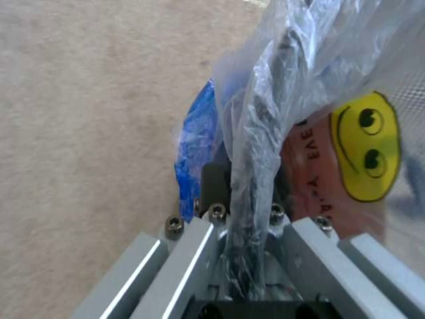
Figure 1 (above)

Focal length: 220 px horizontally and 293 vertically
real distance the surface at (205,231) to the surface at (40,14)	362 mm.
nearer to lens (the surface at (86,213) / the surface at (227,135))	The surface at (227,135).
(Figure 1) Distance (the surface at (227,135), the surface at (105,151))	249 mm.
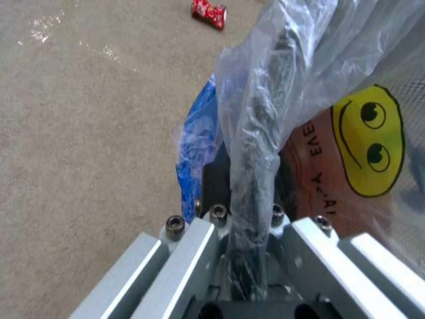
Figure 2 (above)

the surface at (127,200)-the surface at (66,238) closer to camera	The surface at (66,238).
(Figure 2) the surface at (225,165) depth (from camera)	129 mm.
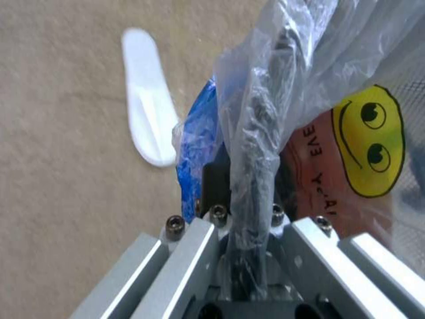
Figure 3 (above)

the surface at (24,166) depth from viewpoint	350 mm.
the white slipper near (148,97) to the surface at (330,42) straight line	432 mm.
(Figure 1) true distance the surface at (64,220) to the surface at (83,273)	60 mm.
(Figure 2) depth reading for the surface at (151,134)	483 mm.
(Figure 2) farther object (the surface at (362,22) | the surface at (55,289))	The surface at (55,289).
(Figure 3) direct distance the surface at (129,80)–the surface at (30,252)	301 mm.
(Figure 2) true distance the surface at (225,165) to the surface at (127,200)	323 mm.
